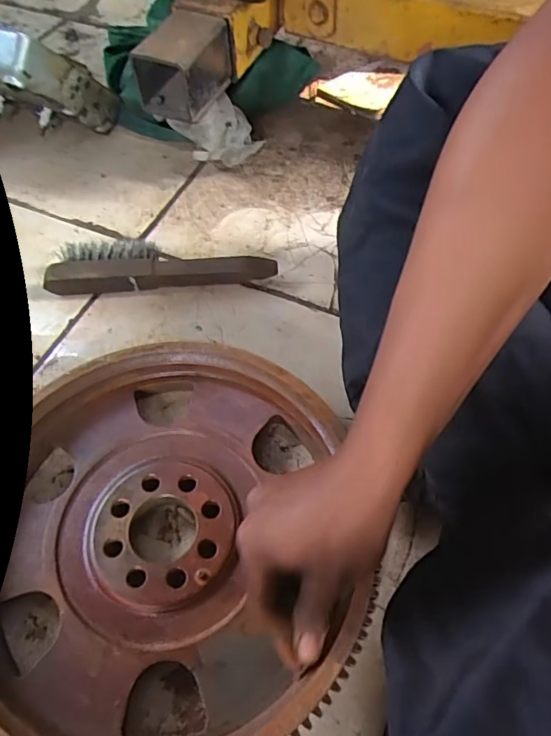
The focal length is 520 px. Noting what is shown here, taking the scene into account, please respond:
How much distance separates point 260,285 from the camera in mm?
553

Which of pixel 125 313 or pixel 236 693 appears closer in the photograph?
pixel 236 693

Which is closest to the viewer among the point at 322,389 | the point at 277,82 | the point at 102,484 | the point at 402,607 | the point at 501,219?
the point at 501,219

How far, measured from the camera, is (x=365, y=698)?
1.153 feet

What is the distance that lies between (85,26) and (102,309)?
0.578 m

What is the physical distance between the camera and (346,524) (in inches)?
11.33

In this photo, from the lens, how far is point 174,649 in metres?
0.352

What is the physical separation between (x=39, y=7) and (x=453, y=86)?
833 millimetres

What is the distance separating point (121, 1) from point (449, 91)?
776mm

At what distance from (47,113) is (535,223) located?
0.621 meters

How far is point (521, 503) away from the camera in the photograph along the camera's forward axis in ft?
1.084

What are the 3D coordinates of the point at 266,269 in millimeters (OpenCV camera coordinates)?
(-9, -101, 534)

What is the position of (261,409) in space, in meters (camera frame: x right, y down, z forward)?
(-0.012, 0.036, 0.452)

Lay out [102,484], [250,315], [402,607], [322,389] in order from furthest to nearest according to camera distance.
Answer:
[250,315] → [322,389] → [102,484] → [402,607]

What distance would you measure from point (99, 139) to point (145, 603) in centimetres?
57.5

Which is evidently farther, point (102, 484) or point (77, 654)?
point (102, 484)

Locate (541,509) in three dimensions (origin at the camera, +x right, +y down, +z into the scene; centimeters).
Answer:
(16.7, 8.8, 32.5)

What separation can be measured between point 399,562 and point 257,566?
0.464 ft

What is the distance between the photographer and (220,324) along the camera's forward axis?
518 millimetres

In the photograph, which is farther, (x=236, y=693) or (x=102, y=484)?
(x=102, y=484)

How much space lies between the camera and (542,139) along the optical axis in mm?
233

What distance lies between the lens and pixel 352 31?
0.592 m

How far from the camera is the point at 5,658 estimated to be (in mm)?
353
